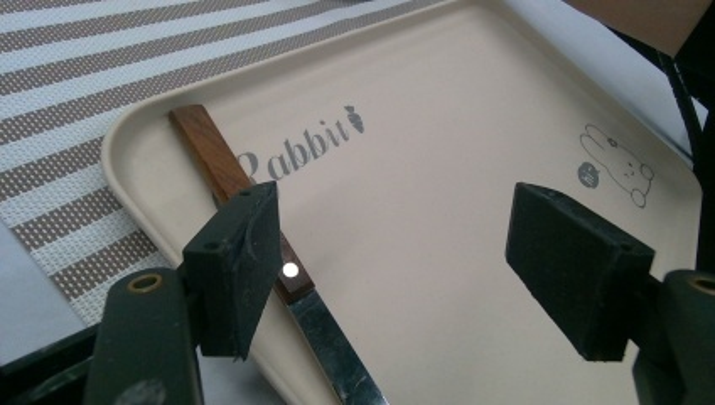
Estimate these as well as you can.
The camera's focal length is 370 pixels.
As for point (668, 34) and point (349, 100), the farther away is point (668, 34).
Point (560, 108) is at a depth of 0.317 m.
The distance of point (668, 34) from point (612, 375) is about 0.305 m.
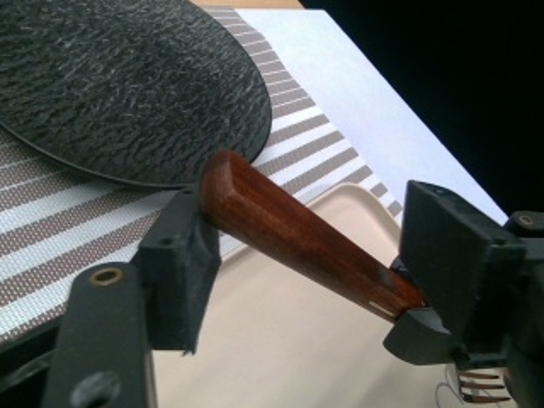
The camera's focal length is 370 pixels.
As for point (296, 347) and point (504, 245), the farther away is point (296, 347).
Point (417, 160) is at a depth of 0.419 m.
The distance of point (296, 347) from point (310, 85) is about 0.272 m.
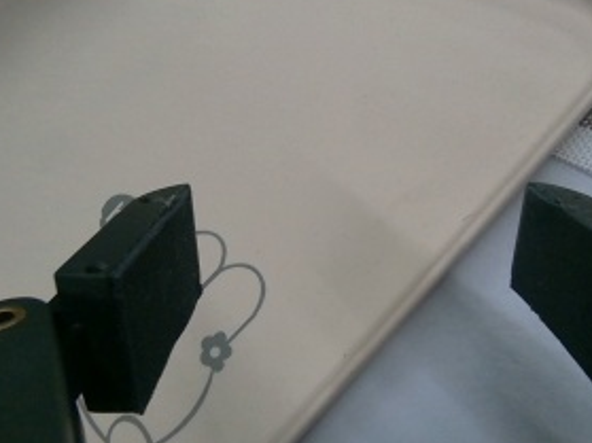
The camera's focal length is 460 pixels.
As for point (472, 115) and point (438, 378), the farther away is point (472, 115).
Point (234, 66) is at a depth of 0.213 m.
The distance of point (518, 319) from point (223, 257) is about 0.096 m.
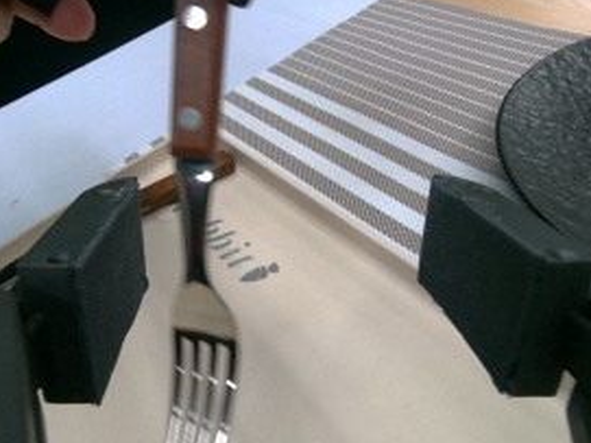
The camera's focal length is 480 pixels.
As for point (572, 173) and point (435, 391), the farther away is point (572, 173).
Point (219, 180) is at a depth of 0.292 m.
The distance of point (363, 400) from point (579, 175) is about 0.151 m.
